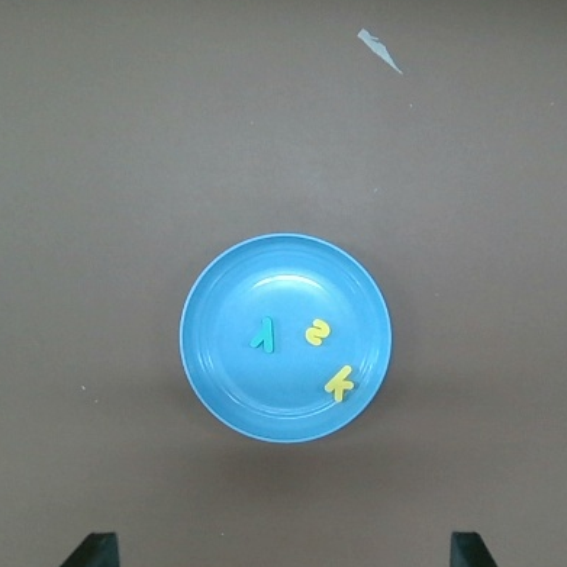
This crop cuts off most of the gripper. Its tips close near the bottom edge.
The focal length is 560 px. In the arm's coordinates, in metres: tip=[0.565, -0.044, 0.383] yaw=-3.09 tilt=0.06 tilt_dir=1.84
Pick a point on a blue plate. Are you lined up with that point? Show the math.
Blue plate: at (286, 327)
Going straight down, the gripper lands at: (306, 340)
Offset right in the image ≈ -0.019 m
Offset up in the image ≈ 0.014 m
Image right, in the arm's axes = (cos(yaw), sin(yaw)) = (cos(-3.09), sin(-3.09)) = (-0.999, -0.052)
Image up, in the arm's axes = (-sin(yaw), cos(yaw)) = (0.052, -0.999)
Move = offset right * image right + offset up * image up = -0.019 * (-0.999, -0.052) + 0.014 * (0.052, -0.999) = (0.020, -0.013) m
New position = tip + move = (0.565, -0.044) + (0.020, -0.013) = (0.585, -0.057) m
Length of the move = sqrt(0.020^2 + (-0.013)^2) = 0.024 m
Lined up (within 0.02 m)? 0.024 >= 0.02, so no
